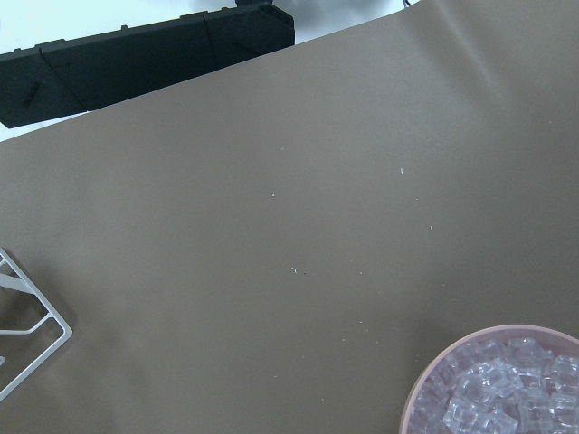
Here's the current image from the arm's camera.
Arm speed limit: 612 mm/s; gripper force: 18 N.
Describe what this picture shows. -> A plain brownish-grey surface has a pinkish bowl of clear cube-like pieces at the lower right, part of a white frame at the left edge, and a long black object along the top left.
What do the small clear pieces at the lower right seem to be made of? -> Clear plastic, glass or ice
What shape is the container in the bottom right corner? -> It looks round.
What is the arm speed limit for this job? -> The arm speed limit is 612 mm/s.
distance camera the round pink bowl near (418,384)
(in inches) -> 12.4 inches
